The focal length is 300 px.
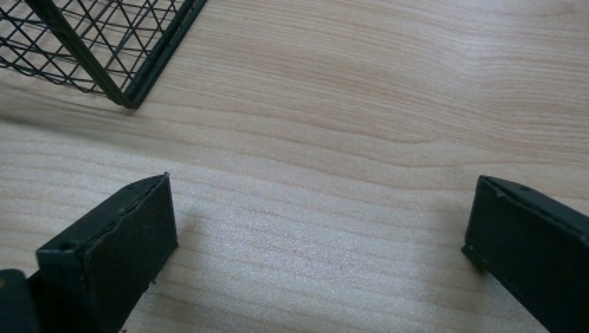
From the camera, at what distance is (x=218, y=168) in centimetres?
10.7

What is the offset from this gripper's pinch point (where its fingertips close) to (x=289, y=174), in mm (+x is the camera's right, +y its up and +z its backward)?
(-10, 4, 6)

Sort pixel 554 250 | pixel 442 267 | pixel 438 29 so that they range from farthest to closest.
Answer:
pixel 438 29
pixel 442 267
pixel 554 250

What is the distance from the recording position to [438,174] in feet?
0.347

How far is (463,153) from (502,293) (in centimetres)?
4.7

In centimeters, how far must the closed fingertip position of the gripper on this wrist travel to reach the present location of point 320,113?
2.8

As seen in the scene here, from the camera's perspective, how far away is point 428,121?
116 millimetres

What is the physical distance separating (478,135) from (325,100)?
0.059 m

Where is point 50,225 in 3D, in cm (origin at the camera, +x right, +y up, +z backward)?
(-8.0, -2.0, -9.8)

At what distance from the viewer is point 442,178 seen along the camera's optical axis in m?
0.105

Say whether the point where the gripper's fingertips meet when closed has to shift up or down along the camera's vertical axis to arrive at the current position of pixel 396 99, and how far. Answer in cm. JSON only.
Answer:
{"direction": "up", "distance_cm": 3.3}

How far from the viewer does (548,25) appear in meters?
0.140

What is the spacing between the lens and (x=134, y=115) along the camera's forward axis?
0.118 meters

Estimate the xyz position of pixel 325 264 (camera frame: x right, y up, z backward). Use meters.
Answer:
(0.010, -0.030, -0.092)

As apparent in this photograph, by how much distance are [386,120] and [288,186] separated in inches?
1.84

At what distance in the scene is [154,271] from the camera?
0.073 meters

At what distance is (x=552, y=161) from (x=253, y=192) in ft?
0.352

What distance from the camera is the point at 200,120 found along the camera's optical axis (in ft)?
0.383

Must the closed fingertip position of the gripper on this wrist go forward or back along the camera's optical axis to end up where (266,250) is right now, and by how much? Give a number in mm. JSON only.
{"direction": "back", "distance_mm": 18}

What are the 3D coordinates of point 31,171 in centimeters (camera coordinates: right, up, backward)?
(-9.4, -0.2, -10.7)

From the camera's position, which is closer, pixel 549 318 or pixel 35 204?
pixel 549 318

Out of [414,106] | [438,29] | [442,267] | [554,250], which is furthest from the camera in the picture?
[438,29]

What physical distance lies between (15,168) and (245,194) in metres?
0.084

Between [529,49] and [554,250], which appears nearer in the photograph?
[554,250]

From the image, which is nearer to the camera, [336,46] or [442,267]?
[442,267]

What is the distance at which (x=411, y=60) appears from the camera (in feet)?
0.427

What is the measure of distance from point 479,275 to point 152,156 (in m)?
0.115
